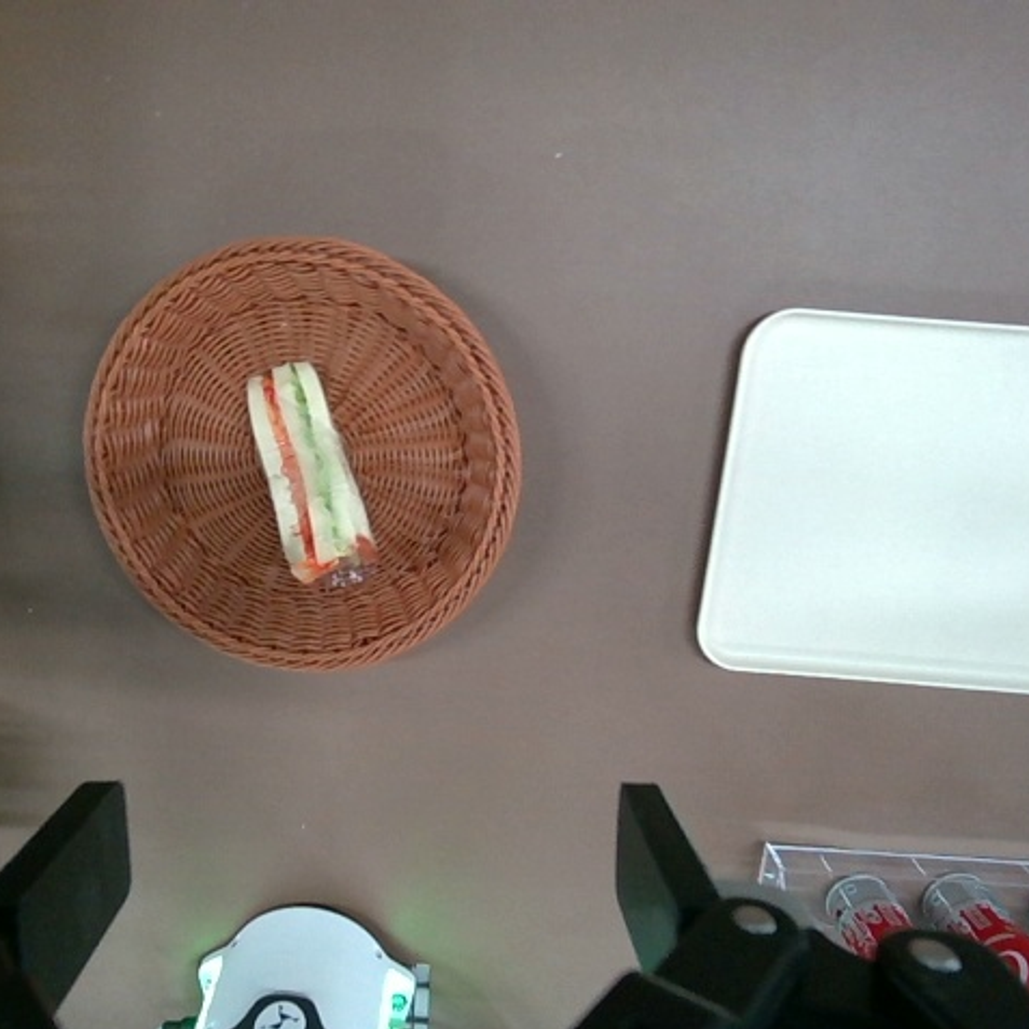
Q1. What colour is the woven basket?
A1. Reddish brown

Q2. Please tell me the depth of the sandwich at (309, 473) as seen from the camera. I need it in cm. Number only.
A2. 52.1

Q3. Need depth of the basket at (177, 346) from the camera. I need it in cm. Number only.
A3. 57.0

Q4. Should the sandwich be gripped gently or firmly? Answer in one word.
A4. Gently

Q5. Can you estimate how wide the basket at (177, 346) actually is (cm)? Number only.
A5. 29.1

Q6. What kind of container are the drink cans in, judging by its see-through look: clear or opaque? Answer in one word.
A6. Clear

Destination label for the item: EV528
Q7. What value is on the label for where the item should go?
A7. The destination label says EV528.

